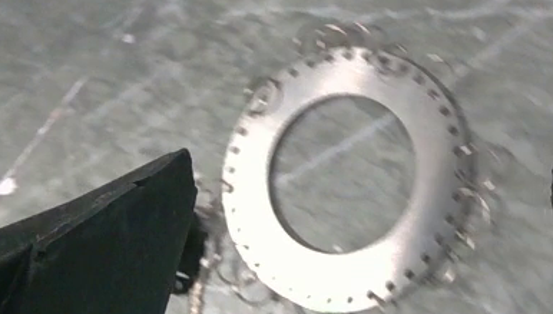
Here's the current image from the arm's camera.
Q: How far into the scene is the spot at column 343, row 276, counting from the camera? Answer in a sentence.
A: The distance from the camera to the spot at column 343, row 276 is 13.0 inches.
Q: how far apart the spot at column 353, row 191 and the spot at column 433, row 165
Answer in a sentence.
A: distance from the spot at column 353, row 191 to the spot at column 433, row 165 is roughly 1.8 inches
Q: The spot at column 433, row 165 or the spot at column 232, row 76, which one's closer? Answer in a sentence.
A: From the camera's viewpoint, the closer of the spot at column 232, row 76 and the spot at column 433, row 165 is the spot at column 433, row 165.
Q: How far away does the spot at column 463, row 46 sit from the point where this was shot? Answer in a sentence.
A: The camera sees the spot at column 463, row 46 at a depth of 12.5 inches.
